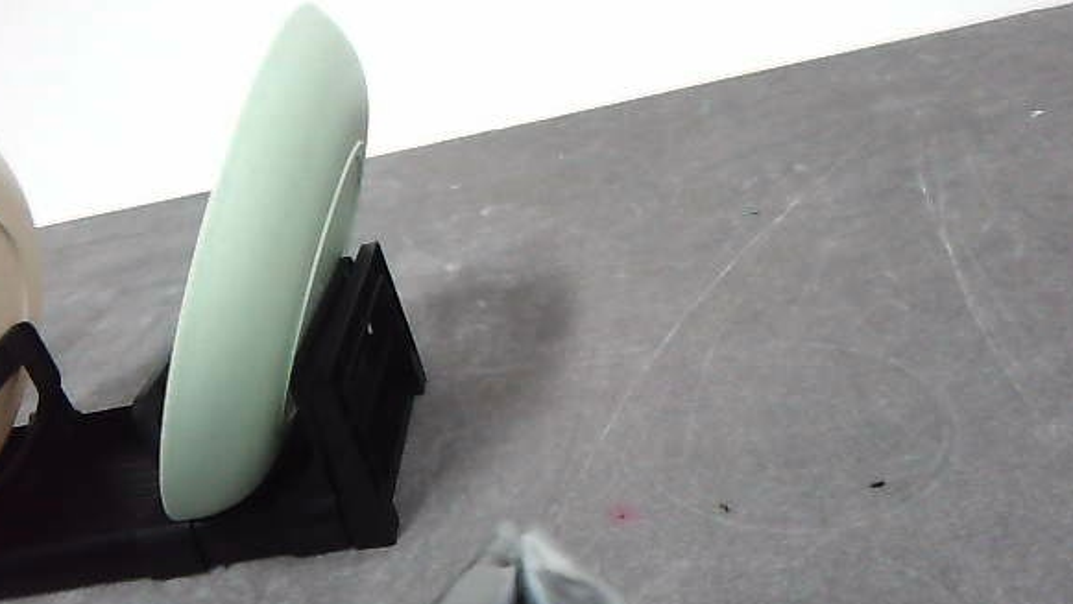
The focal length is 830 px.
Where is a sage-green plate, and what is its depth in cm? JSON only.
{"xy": [277, 218], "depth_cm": 24.3}
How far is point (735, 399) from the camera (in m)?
0.350
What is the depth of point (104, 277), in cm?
65.3
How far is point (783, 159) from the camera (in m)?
0.543
